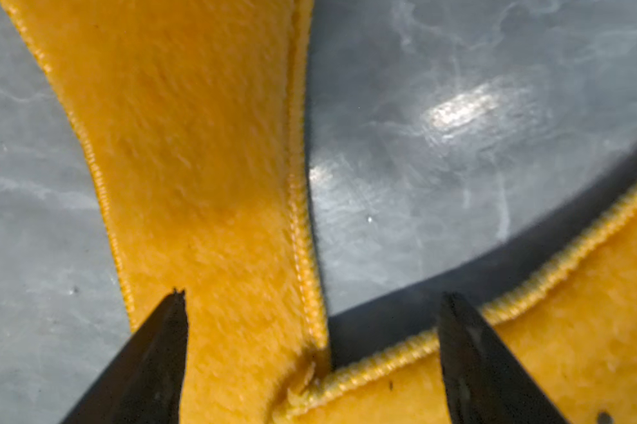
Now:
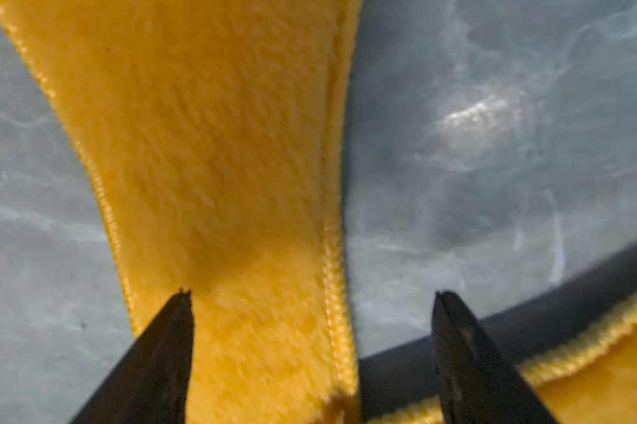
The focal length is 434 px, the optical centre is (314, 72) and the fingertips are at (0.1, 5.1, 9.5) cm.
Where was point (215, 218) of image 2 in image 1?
[193, 178]
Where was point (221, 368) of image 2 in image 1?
[201, 322]
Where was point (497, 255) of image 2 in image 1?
[449, 213]
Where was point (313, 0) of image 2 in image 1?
out of view
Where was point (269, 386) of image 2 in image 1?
[246, 339]
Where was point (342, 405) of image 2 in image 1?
[313, 357]
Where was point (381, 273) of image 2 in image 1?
[346, 233]
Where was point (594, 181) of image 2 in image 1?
[531, 143]
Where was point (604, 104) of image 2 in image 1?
[533, 72]
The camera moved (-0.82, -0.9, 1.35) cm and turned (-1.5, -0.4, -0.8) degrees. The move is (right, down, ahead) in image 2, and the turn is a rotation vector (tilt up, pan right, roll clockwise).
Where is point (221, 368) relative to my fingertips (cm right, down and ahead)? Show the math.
In image 1: (201, 322)
Lens distortion: small
Corrected for the turn = (201, 322) rotated by (1.5, 0.4, 0.8) degrees = (202, 305)
Disparity in y = 305 − 368 = -63 px
Pixels from centre = 305 − 72 = 233 px
Depth = (focal length × move down − pixels from centre × move ahead) / disparity = (434 × (-0.9) − 233 × 1.35) / (-63) = (-390.6 − 314.55) / (-63) = -705.15 / (-63) = 11.2 cm
Right of the camera ≈ -2.4 cm
Down from the camera ≈ 7.1 cm
Offset = (right, down, depth) − fingertips = (-2.4, 7.1, 11.2) − (0.1, 5.1, 9.5) = (-2.5, 2.0, 1.7) cm
Between the fingers? no
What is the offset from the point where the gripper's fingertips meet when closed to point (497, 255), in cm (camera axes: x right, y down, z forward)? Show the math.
In image 1: (449, 213)
Lens distortion: small
Corrected for the turn = (449, 213) rotated by (1.5, 0.4, 0.8) degrees = (449, 203)
Disparity in y = 203 − 255 = -52 px
Pixels from centre = 203 − 72 = 131 px
Depth = (focal length × move down − pixels from centre × move ahead) / disparity = (434 × (-0.9) − 131 × 1.35) / (-52) = (-390.6 − 176.85) / (-52) = -567.45 / (-52) = 10.9 cm
Right of the camera ≈ 4.6 cm
Down from the camera ≈ 4.3 cm
Offset = (right, down, depth) − fingertips = (4.6, 4.3, 10.9) − (0.1, 5.1, 9.5) = (4.5, -0.8, 1.4) cm
Between the fingers? no
